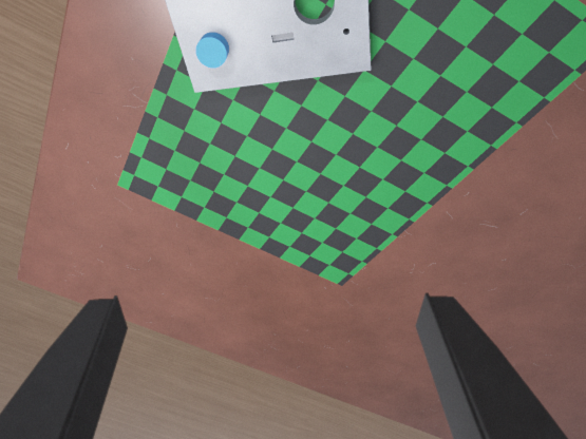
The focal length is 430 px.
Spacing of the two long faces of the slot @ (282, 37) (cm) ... 0.6 centimetres
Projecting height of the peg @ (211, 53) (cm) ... 1.1 centimetres
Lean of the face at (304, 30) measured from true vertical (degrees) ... 89 degrees
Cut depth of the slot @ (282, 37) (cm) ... 0.4 centimetres
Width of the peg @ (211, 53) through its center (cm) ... 2.4 centimetres
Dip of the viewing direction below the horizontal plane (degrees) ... 46 degrees
